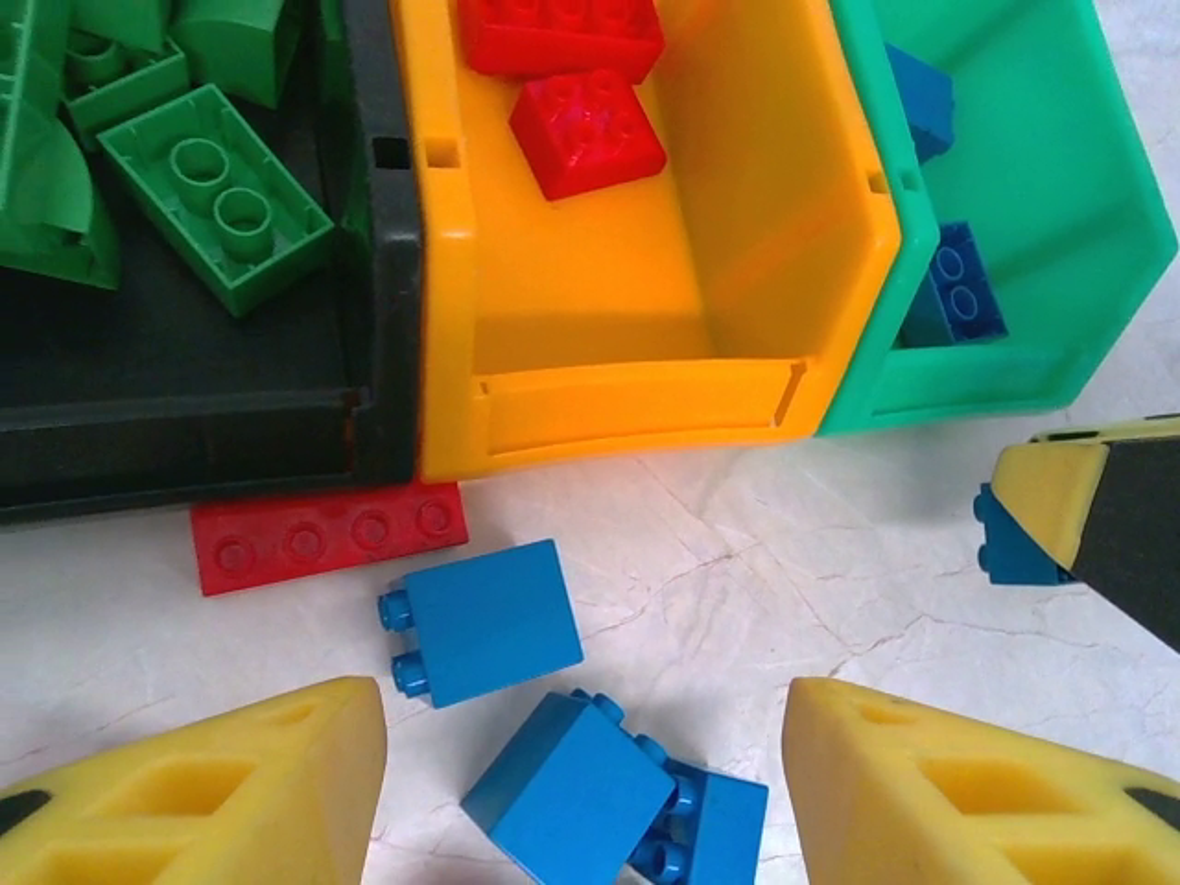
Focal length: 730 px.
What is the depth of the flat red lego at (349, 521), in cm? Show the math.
True size ≈ 6.3 cm
Opposite edges: (197, 552), (461, 499)
Apparent size = √((461 - 197)² + (552 - 499)²) = 269 px
Distance = focal length × true size / apparent size = 730 × 6.3 / 269 = 17.1 cm
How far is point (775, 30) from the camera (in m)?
0.21
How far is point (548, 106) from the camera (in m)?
0.23
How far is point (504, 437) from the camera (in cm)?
17.6
